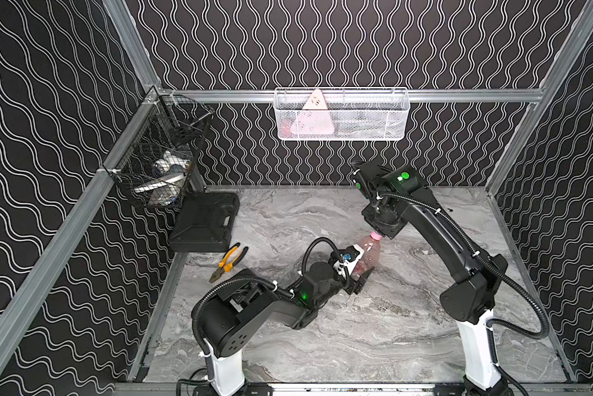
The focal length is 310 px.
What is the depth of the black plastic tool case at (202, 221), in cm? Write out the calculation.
Actual size ≈ 19.1 cm
Edges: (174, 221), (231, 221)
Apparent size = 231 − 174 = 57 px
Distance = focal length × actual size ÷ apparent size = 310 × 19.1 ÷ 57 = 103.9 cm
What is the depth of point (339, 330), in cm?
87.8
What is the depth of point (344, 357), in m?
0.83
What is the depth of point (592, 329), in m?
0.77
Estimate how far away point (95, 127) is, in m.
0.71
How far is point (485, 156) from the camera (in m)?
1.15
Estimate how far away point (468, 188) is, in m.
1.24
